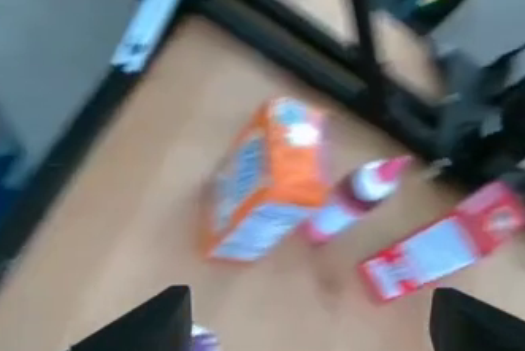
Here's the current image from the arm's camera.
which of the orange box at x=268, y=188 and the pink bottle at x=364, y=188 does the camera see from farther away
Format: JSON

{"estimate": "pink bottle"}

